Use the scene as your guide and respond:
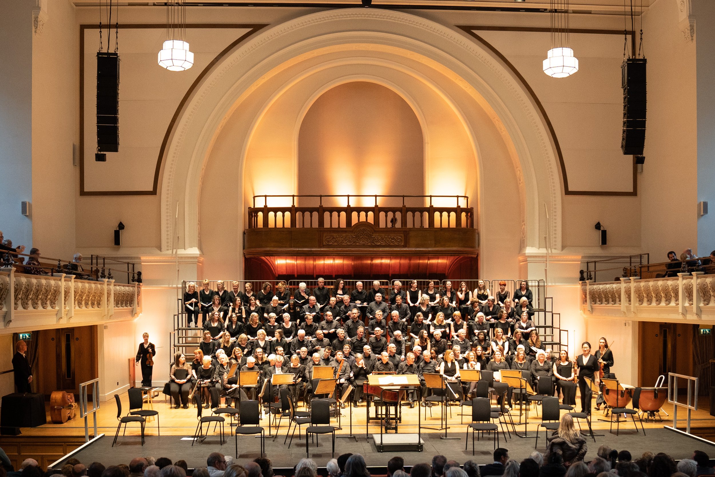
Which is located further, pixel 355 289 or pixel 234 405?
pixel 355 289

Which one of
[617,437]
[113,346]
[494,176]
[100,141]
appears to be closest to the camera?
[617,437]

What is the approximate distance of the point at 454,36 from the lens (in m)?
17.4

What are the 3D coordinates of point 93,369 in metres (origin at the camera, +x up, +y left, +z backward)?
(-2.83, 5.72, -14.83)

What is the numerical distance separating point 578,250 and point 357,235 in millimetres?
5581

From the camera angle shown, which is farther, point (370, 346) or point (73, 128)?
point (73, 128)

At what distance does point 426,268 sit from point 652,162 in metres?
6.16

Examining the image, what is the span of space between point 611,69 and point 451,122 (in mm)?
4257

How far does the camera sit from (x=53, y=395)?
12.1 m

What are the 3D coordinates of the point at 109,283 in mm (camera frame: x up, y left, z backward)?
(-956, 5210, -14375)

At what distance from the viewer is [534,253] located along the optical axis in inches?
675

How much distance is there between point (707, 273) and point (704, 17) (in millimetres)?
6415

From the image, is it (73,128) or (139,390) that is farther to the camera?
(73,128)

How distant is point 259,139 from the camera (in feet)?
60.8

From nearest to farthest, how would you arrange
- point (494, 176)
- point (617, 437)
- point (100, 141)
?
1. point (617, 437)
2. point (100, 141)
3. point (494, 176)

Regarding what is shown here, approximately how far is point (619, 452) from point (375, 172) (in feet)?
42.4

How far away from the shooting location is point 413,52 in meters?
17.6

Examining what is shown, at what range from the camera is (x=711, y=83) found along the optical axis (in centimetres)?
1446

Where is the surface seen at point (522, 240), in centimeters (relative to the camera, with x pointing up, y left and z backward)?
(-5, -430, -1783)

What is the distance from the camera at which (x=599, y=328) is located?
1638 centimetres

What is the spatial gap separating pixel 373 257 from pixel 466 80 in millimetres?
5144

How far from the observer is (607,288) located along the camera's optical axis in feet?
50.5

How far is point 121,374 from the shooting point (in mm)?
15719
